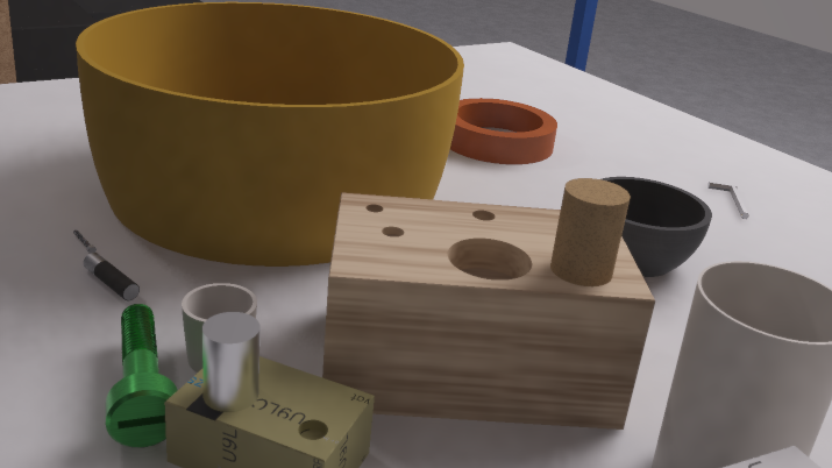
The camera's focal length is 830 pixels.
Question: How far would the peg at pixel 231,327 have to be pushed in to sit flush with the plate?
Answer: 33 millimeters

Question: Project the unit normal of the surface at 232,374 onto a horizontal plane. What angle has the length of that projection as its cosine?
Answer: 0 deg

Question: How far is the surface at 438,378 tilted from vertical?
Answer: 0 deg

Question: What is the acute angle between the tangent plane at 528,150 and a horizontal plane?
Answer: 90 deg

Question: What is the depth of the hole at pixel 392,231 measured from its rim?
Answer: 4 millimeters

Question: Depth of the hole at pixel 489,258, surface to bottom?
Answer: 17 millimeters

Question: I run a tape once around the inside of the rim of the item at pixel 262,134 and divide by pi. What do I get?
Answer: 245 millimeters

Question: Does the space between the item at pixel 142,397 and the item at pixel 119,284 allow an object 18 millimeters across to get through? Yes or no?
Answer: yes

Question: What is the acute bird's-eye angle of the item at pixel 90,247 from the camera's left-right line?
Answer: 50 deg

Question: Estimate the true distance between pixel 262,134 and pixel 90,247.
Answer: 134 millimeters

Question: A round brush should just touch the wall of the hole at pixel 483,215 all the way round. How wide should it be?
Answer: 12 millimeters

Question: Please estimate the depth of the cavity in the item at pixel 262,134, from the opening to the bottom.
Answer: 104 millimeters

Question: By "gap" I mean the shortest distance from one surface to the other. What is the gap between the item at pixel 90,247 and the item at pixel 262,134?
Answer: 26 millimeters

